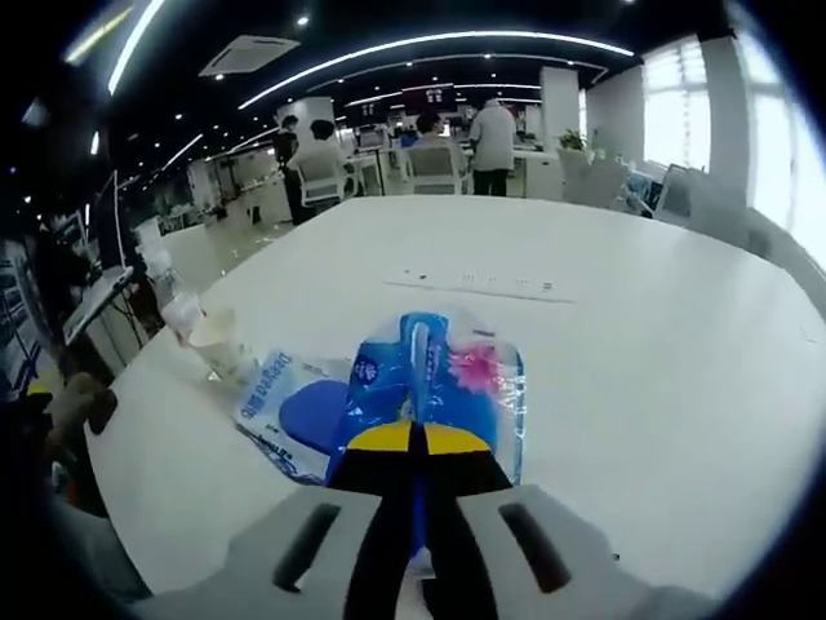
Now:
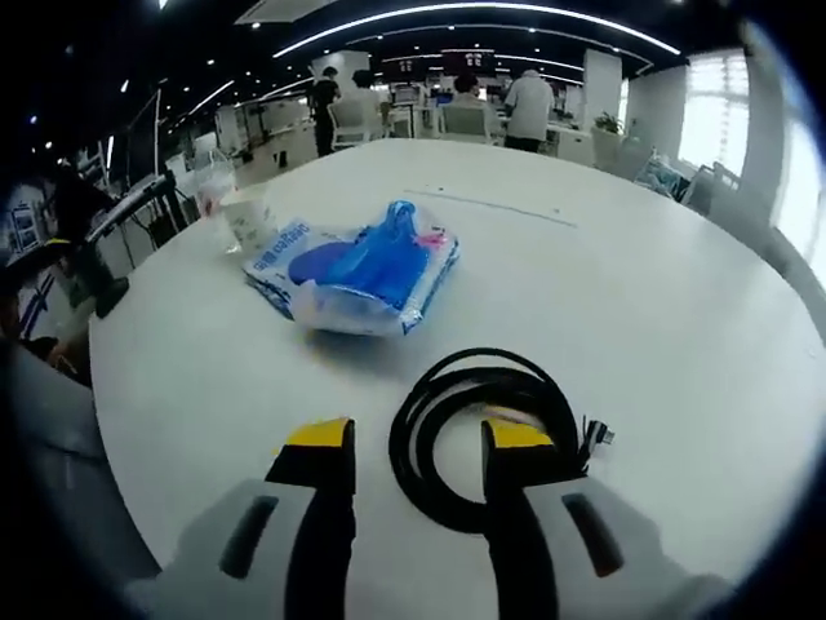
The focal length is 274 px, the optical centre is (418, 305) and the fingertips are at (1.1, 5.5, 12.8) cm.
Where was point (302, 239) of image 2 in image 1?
[286, 374]
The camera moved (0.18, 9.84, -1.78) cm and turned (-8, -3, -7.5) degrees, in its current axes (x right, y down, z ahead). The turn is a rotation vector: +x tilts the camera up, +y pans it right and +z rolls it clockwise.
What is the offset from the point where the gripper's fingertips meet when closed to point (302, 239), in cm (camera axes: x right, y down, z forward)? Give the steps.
Same point in image 1: (286, 374)
Lens distortion: too large to triangulate
Depth by eye ≈ 30.2 cm
Right of the camera ≈ -13.9 cm
Down from the camera ≈ -7.9 cm
Offset = (right, down, depth) - fingertips = (-13.9, -7.9, 30.2) - (1.1, 5.5, 12.8) = (-15.0, -13.4, 17.4) cm
Between the fingers? no
